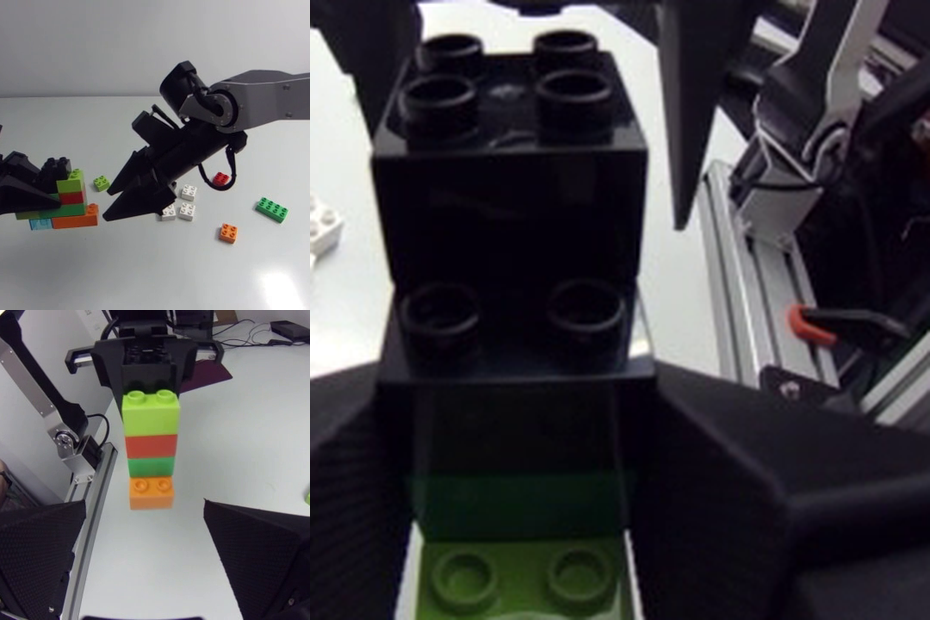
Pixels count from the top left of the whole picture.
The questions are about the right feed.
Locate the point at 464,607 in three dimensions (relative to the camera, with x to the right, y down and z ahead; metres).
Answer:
(-0.021, 0.046, 0.089)

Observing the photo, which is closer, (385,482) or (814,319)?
(385,482)

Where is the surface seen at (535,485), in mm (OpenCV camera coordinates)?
(-11, 25, 90)

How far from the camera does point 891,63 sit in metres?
1.99

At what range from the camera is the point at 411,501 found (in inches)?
3.57

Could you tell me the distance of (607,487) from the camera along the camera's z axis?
3.66 inches

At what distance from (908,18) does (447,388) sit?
219.0cm

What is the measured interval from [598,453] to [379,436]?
0.096 feet

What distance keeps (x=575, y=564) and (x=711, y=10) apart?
148mm

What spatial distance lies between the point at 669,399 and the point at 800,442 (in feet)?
0.07

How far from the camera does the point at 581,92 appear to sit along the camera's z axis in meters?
0.08

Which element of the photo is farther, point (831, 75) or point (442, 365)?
point (831, 75)

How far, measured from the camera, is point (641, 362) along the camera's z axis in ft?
0.27

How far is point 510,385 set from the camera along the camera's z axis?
77 mm

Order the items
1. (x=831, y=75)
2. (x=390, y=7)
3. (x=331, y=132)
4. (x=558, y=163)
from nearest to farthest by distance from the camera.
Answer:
(x=558, y=163) < (x=390, y=7) < (x=331, y=132) < (x=831, y=75)

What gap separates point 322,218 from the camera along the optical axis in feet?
1.16

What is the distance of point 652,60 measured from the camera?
869mm
